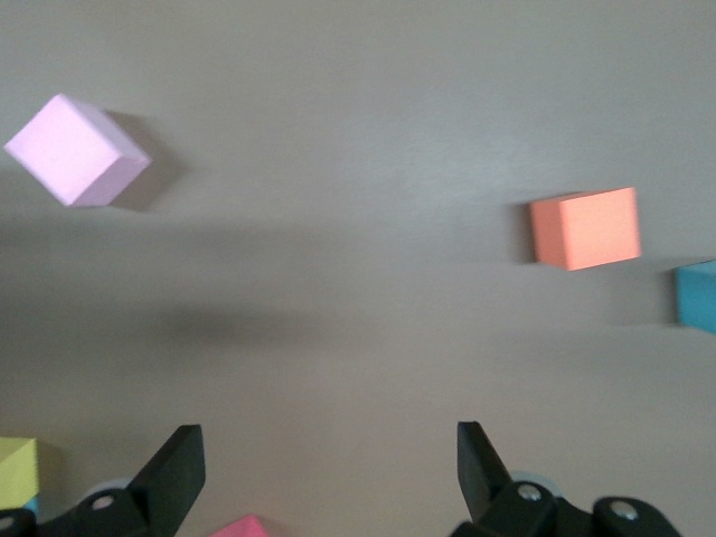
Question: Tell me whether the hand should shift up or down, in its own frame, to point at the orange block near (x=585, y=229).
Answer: Up.

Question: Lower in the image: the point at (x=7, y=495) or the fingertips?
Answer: The point at (x=7, y=495).

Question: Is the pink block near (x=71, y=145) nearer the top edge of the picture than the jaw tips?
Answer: Yes.

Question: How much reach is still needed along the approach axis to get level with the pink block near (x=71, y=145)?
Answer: 18.5cm.

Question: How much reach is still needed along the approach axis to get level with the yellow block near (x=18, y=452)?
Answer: 23.0cm.

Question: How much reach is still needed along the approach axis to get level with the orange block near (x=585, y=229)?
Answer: 19.9cm.

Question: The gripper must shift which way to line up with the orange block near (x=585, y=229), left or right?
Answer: Right.

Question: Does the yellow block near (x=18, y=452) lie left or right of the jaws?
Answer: Left.

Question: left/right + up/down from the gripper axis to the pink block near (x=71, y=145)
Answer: Left: 21.0cm and up: 13.5cm.

